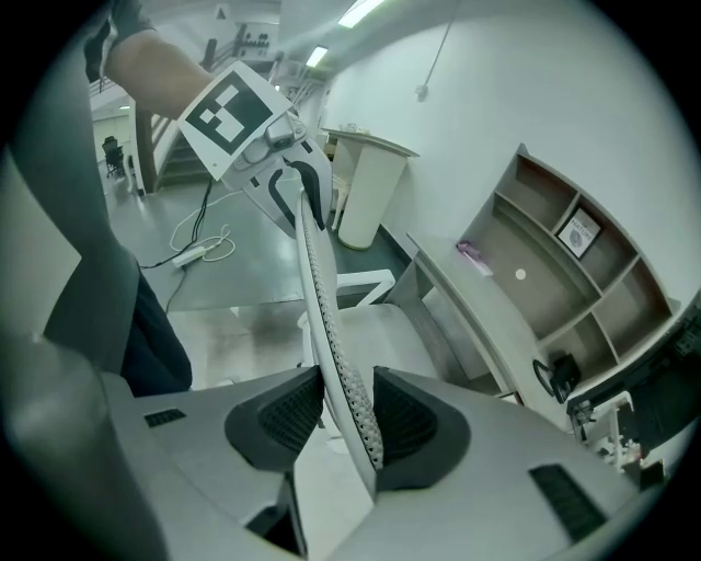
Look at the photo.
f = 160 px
need distance the spot at pixel [225, 169] to the spot at pixel [357, 241]
In cm, please. Number only. Answer: 117.7
Not the pixel distance, the real one: how far is the spot at pixel [239, 308] from the spot at pixel [340, 196]? In cm, please. Number only. Answer: 103.7
Which of the spot at pixel [225, 169] and the spot at pixel [410, 175] is at the greater distance from the camera? Answer: spot at pixel [410, 175]
In terms of distance from the camera, does the spot at pixel [462, 324] exceed the spot at pixel [239, 308]? Answer: no
How far are the spot at pixel [462, 324] and the spot at pixel [268, 266] from each other? In cm, please. Number only. Answer: 98.7
Answer this for the image: the spot at pixel [357, 241] closer to the camera than the spot at pixel [268, 266]? Answer: no
How far away from the viewer does the spot at pixel [340, 196] sit? In cm, please. Number only. Answer: 119.7
